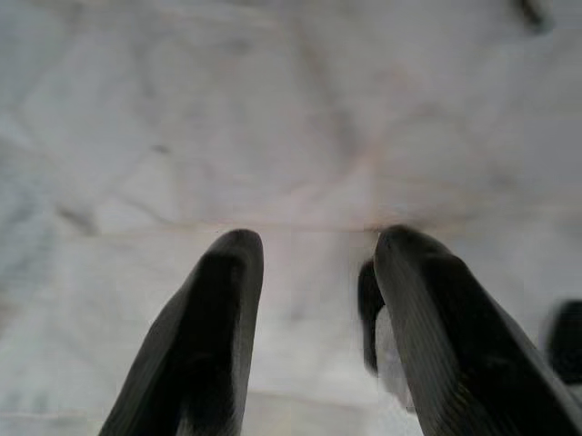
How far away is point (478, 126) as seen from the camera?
31.95 inches

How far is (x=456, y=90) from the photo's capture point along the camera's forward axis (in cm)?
81.8

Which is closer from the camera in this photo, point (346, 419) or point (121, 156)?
point (346, 419)

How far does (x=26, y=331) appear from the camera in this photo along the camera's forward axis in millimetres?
908

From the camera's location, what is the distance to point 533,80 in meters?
0.819

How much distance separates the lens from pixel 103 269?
861 millimetres

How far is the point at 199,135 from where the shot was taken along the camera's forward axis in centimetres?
82.3

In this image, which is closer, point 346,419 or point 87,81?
point 346,419

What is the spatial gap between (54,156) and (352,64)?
0.737m

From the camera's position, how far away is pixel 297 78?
2.661ft

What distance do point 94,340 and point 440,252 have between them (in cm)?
97.1

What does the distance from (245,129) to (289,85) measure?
13.7 centimetres

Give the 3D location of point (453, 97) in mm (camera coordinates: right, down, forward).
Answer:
(355, -278, 816)

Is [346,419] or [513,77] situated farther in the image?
[513,77]

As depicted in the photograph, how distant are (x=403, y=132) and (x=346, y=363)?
19.33 inches

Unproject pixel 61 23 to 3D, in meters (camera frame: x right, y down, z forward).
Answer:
(-0.559, -0.483, 0.886)

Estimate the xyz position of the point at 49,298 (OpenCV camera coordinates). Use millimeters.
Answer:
(-589, 183, 894)

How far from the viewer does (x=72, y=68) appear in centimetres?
87.9

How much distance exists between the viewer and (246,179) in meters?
0.803

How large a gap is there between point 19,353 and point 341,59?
1041mm

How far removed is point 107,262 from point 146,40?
0.523 metres
